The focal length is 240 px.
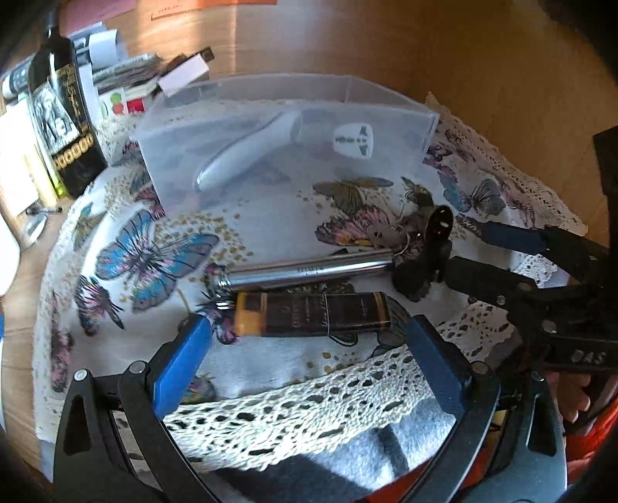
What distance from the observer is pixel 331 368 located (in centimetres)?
10.3

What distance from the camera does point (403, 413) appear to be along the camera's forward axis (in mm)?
87

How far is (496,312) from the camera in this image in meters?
0.122

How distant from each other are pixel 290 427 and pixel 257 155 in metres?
0.161

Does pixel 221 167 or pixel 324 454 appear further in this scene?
pixel 221 167

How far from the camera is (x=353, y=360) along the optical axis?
0.106 m

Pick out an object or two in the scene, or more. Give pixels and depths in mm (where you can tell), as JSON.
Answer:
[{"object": "silver metal tube", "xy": [309, 269], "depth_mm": 126}, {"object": "white plug adapter", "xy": [352, 140], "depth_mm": 176}, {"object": "clear plastic bin", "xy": [247, 163]}, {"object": "gold cap", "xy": [250, 321], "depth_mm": 105}, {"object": "wooden wall", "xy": [425, 47]}, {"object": "dark wine bottle", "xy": [62, 116]}]

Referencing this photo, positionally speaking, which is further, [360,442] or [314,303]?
[314,303]

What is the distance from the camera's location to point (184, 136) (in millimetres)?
116

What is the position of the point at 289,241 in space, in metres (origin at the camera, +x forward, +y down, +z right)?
(0.154, -0.006, -0.013)

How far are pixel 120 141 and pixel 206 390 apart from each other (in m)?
0.322

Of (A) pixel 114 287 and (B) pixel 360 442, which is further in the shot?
(A) pixel 114 287

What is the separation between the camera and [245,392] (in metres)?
0.090

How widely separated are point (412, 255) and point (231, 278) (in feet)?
0.374

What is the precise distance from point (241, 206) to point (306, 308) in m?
0.095

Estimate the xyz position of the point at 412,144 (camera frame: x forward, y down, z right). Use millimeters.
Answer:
(202, -103, 101)

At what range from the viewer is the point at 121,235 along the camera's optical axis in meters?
0.140

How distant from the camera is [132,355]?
91 millimetres
